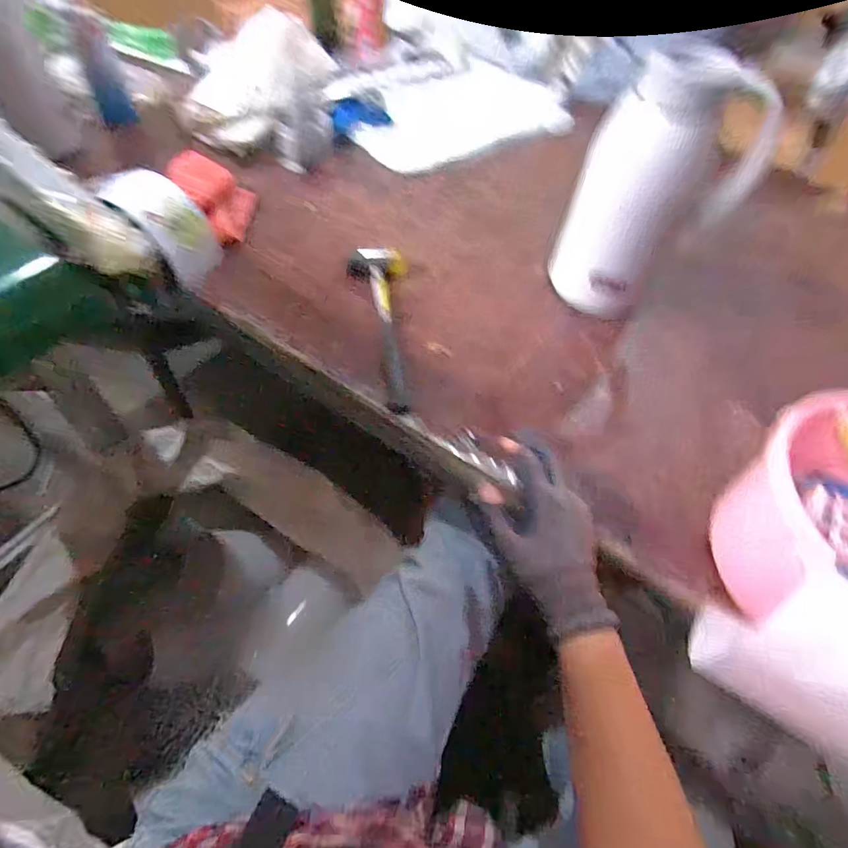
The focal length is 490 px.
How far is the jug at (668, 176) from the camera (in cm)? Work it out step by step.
Edge pixels: (750, 64), (567, 305)
True span ~ 37.0 cm
Span in pixels = sqrt((750 - 567)**2 + (305 - 64)**2) = 303 px
Depth = focal length * true span / span in pixels = 490 * 37.0 / 303 = 59.8 cm
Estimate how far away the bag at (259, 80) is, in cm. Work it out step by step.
Edge pixels: (287, 12), (288, 169)
True span ~ 26.4 cm
Span in pixels = sqrt((288 - 287)**2 + (169 - 12)**2) = 157 px
Depth = focal length * true span / span in pixels = 490 * 26.4 / 157 = 82.4 cm
